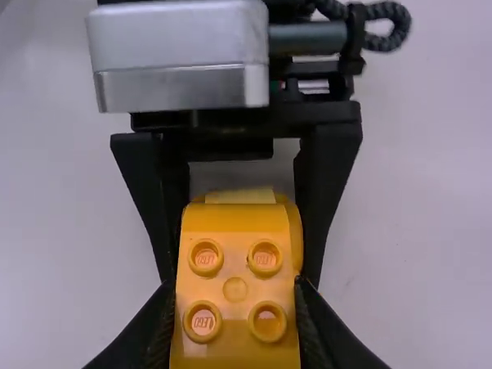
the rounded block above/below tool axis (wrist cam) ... 0.010 m up
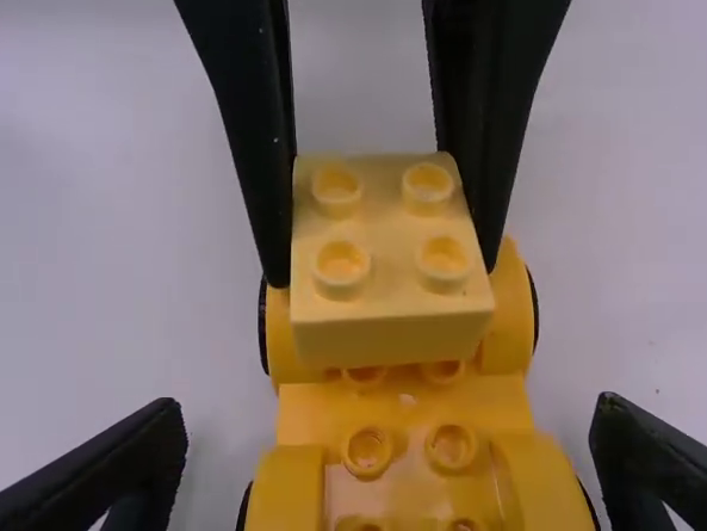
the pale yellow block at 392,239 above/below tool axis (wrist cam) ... 0.039 m up
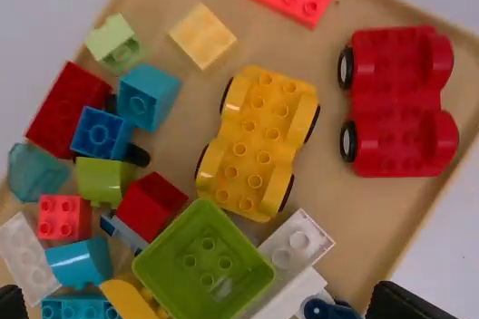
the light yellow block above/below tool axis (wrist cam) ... 0.052 m up
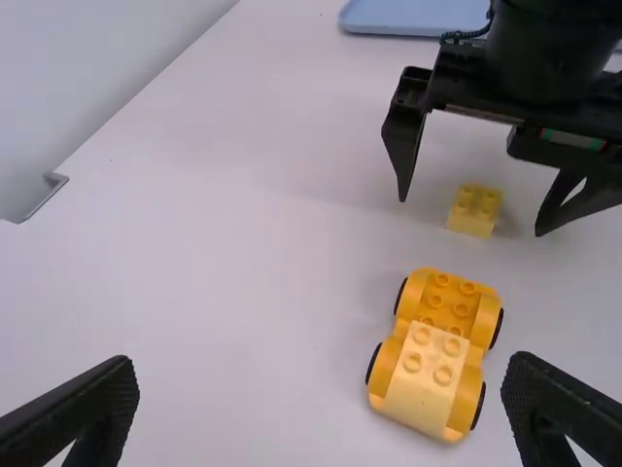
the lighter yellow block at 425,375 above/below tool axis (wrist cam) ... 0.074 m down
